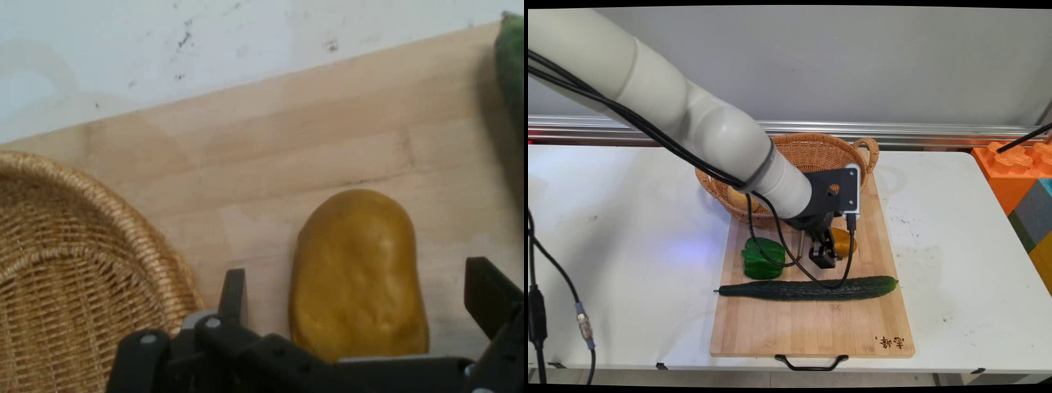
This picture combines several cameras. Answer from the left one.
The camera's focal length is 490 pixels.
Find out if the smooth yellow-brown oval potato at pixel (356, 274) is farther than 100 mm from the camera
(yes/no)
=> Yes.
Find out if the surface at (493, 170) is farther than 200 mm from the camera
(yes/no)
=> Yes.
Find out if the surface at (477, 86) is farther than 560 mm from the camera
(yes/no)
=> No.
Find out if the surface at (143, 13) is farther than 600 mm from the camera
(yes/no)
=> No.
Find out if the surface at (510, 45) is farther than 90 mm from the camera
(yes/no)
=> Yes.
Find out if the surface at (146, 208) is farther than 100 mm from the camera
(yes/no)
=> Yes.
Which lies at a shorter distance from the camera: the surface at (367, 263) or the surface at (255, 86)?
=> Of the surface at (367, 263) and the surface at (255, 86), the camera is closer to the surface at (367, 263).
